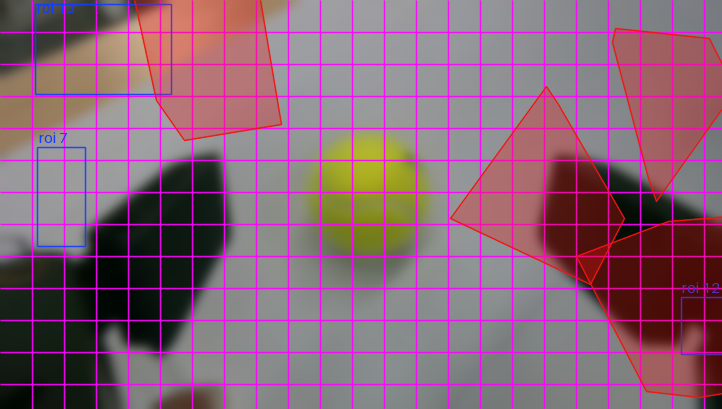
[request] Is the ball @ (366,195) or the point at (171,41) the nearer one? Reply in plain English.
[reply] The ball @ (366,195), I think.
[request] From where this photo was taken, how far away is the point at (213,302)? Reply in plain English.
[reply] It's roughly 20.8 centimetres from the lens.
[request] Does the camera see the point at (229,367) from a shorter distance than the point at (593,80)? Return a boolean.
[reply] true
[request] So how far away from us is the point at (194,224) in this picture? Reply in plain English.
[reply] I'd say 8.1 centimetres.
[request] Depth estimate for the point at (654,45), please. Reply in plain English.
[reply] Somewhere near 31.7 centimetres.
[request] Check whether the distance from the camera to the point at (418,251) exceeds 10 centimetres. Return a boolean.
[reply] true
